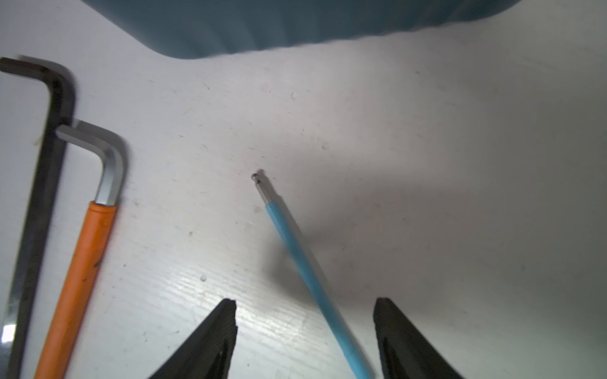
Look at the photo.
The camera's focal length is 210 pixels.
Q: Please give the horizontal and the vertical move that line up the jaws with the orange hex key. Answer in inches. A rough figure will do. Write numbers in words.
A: left by four inches and up by two inches
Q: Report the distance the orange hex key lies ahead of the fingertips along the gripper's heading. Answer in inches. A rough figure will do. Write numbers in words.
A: two inches
